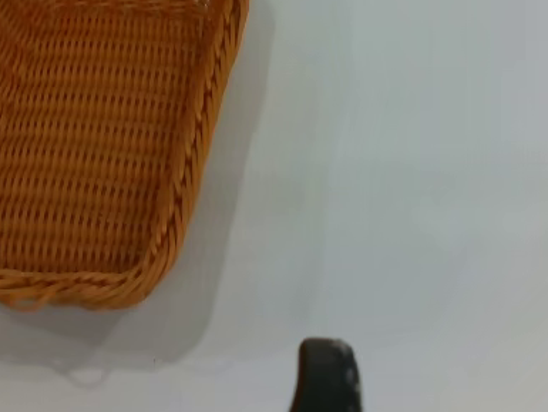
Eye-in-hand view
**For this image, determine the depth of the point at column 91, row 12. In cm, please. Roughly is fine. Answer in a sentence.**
The camera sees the point at column 91, row 12 at a depth of 62 cm.

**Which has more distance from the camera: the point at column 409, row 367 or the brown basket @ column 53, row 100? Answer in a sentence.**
Of the brown basket @ column 53, row 100 and the point at column 409, row 367, the more remote from the camera is the brown basket @ column 53, row 100.

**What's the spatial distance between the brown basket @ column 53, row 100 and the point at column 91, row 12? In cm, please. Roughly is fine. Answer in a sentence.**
Measured in 3D, the distance from the brown basket @ column 53, row 100 to the point at column 91, row 12 is 8 cm.

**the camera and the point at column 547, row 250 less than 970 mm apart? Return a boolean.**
true

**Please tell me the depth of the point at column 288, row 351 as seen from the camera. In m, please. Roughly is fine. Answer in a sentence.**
The point at column 288, row 351 has a depth from the camera of 0.50 m.

